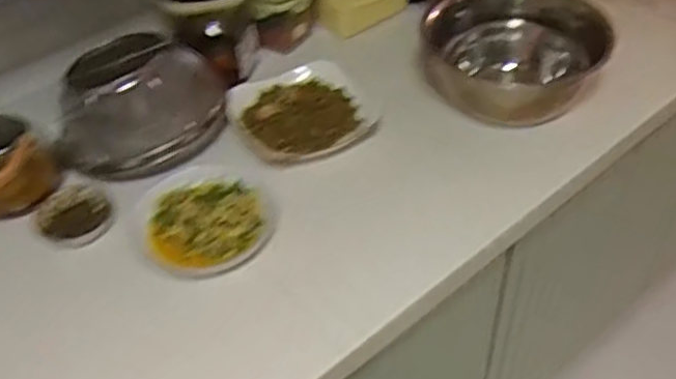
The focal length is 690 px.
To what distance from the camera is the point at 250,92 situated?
1.005 meters

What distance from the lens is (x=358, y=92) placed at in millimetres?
1008

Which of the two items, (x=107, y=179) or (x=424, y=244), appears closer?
(x=424, y=244)

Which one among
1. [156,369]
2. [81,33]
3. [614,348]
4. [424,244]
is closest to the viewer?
[156,369]

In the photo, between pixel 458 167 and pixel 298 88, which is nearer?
pixel 458 167

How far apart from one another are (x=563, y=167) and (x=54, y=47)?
2.374 feet

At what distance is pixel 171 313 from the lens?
76.6 cm

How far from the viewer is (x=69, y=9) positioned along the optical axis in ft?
3.135

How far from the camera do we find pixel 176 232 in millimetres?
832

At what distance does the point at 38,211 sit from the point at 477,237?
54.6 centimetres

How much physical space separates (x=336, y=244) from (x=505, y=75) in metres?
0.388

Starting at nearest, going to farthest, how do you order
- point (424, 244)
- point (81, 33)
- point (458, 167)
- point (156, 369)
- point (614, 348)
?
point (156, 369) → point (424, 244) → point (458, 167) → point (81, 33) → point (614, 348)

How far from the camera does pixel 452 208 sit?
2.792 ft

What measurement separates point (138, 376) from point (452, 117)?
1.763ft

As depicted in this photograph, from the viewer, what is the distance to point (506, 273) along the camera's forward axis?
0.981 meters

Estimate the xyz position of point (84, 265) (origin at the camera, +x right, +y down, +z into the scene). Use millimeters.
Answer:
(-296, 89, 798)

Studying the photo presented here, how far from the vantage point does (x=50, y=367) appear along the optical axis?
716 millimetres

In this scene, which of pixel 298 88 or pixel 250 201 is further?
pixel 298 88

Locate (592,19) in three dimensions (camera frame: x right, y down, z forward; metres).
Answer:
(0.327, -0.219, 0.893)

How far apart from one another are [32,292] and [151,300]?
0.426 ft

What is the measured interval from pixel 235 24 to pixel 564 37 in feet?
1.531

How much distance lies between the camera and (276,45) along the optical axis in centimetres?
110.0

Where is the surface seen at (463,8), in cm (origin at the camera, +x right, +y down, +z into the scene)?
(17.7, -25.5, 97.5)
